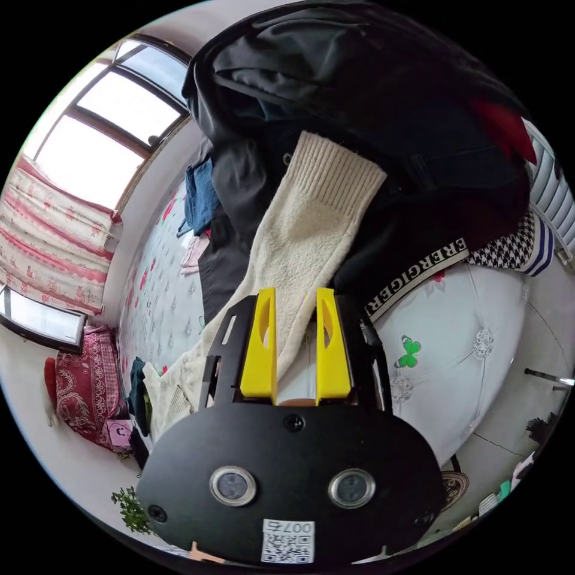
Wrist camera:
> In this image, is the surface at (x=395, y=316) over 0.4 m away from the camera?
no
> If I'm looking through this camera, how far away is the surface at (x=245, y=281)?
~0.264 m
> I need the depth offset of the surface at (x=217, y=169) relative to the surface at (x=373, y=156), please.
~0.104 m
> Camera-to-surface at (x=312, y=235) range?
~0.193 m
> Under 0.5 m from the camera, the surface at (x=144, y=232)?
no
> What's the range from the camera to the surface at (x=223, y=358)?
~0.072 m
